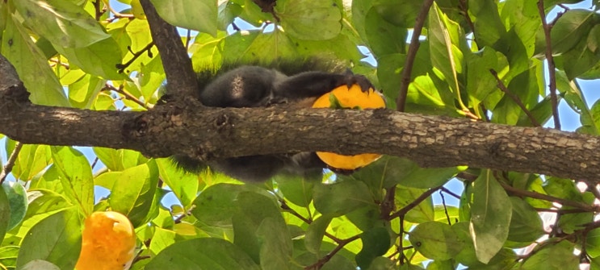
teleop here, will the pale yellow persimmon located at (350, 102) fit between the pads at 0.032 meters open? nope
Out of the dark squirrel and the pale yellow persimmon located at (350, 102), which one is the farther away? The dark squirrel, it's more distant.
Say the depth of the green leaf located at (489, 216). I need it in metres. Close to 0.877 meters.
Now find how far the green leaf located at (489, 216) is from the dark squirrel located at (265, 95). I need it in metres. About 0.285 meters, straight-line.
